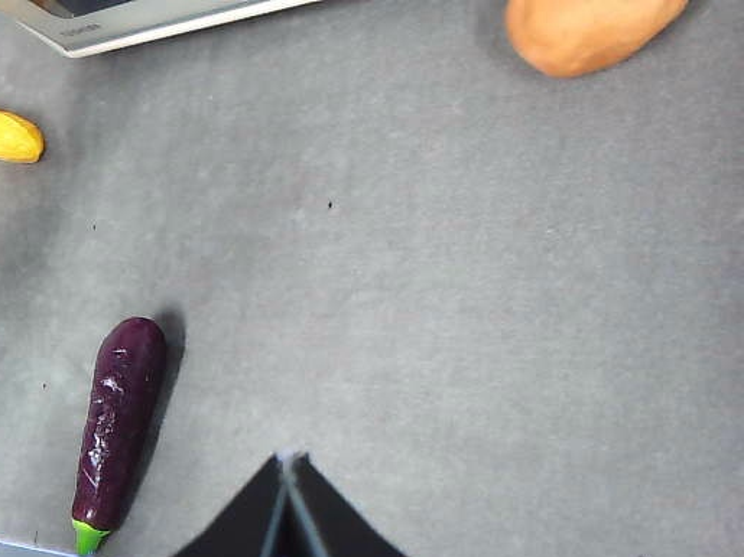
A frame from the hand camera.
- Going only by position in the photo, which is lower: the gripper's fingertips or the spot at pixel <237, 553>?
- the spot at pixel <237, 553>
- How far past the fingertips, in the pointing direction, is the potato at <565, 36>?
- 250 mm
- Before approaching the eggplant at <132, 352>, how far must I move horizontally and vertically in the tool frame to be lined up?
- left 108 mm, down 93 mm
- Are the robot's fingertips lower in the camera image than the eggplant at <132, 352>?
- yes
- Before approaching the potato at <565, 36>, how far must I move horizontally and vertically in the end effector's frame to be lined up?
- right 139 mm, up 98 mm
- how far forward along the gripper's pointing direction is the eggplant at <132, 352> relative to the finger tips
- 295 mm
